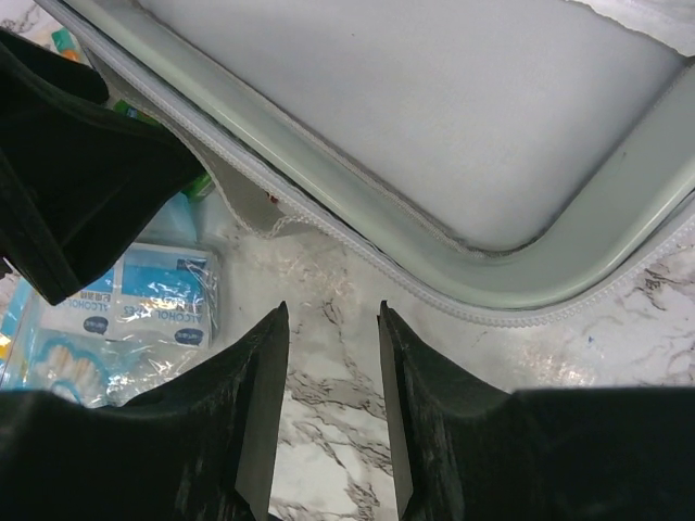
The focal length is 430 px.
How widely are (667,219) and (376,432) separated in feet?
0.523

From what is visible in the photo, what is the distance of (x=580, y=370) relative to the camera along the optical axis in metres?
0.183

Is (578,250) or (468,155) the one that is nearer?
(578,250)

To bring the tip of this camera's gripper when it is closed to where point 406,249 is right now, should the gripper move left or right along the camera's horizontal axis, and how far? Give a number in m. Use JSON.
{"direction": "right", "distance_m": 0.021}

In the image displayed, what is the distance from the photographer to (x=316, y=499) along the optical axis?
225mm

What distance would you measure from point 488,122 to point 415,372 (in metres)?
0.120

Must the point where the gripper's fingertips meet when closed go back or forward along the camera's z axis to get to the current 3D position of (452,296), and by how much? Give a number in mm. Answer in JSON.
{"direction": "back", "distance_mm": 37}

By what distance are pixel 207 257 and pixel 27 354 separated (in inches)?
4.94

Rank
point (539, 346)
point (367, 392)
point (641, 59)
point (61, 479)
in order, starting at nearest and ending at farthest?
point (61, 479), point (641, 59), point (539, 346), point (367, 392)

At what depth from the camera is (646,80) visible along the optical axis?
15.4 cm

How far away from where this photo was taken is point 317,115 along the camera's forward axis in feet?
0.607

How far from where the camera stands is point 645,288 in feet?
0.568

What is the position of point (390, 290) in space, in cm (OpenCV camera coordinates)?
(1.9, 1.3, 19.8)

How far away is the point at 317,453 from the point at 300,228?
0.382 ft

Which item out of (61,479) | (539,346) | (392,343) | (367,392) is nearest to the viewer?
(61,479)

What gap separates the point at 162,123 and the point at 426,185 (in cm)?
10.2

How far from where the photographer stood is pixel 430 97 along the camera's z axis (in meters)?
0.173

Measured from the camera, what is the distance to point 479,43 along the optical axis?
0.166 metres

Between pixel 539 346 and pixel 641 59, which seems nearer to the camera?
pixel 641 59

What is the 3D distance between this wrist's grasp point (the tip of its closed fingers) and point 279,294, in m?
0.070

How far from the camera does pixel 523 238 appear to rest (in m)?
0.172

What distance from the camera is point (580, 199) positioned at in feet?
0.500

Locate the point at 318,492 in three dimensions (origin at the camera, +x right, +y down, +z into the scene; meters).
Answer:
(-0.017, 0.121, 0.224)

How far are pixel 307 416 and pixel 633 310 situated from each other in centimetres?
15.7

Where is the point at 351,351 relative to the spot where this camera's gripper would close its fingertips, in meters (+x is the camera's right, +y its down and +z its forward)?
(0.007, 0.023, 0.059)

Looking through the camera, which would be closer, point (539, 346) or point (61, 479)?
point (61, 479)

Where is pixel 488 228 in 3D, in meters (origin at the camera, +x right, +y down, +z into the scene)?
(0.057, -0.014, 0.175)
